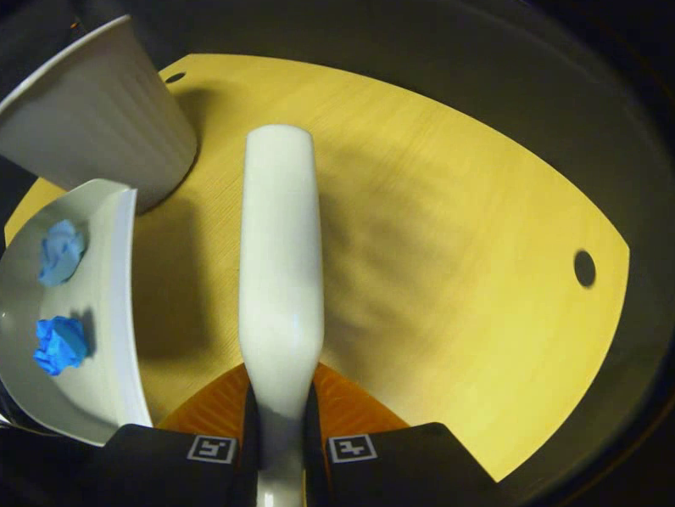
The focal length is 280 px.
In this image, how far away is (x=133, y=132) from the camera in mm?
153

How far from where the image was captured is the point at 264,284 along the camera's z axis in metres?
0.088

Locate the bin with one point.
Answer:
(96, 117)

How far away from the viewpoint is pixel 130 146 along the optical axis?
0.521 feet

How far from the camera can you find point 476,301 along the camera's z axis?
211mm

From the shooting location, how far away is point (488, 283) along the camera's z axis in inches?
8.52

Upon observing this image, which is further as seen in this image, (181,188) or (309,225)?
(181,188)

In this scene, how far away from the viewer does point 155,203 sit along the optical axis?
235 millimetres

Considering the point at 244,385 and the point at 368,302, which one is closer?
the point at 244,385

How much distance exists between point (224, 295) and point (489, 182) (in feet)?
0.976

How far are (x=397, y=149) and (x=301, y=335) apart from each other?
9.90 inches

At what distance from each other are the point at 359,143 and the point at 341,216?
10.5cm

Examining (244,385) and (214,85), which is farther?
(214,85)

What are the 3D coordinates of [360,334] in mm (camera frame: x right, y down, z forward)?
(20, 71, 204)

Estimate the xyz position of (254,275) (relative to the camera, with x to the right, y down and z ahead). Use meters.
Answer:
(-0.028, 0.009, 0.089)

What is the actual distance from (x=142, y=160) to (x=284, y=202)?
185 millimetres

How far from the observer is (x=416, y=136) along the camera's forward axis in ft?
0.906

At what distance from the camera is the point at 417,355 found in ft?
0.645
